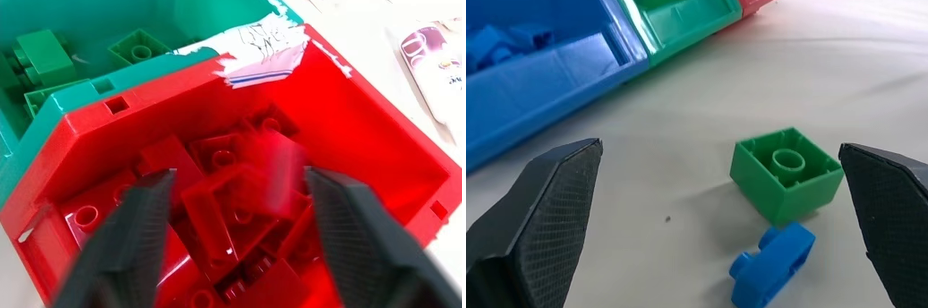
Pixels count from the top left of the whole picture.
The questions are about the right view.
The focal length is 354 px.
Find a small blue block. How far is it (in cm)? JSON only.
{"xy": [773, 270], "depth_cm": 11.2}
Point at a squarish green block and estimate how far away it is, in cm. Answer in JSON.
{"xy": [785, 174], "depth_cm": 14.7}
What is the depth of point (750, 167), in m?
0.151
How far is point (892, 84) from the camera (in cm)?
26.8
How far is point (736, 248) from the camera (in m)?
0.138
